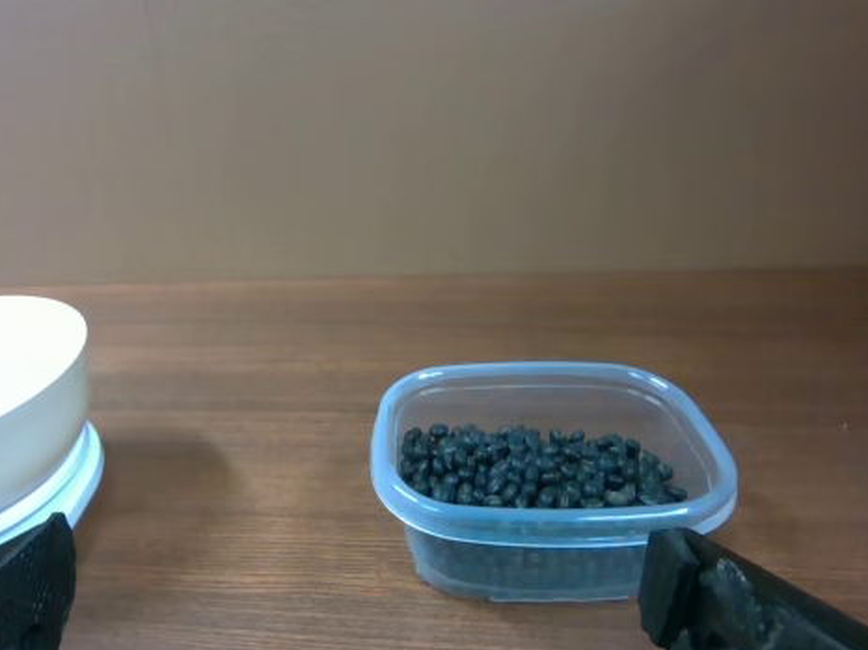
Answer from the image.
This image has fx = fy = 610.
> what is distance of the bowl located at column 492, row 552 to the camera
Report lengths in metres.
0.262
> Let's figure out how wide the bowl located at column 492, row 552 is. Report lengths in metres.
0.155
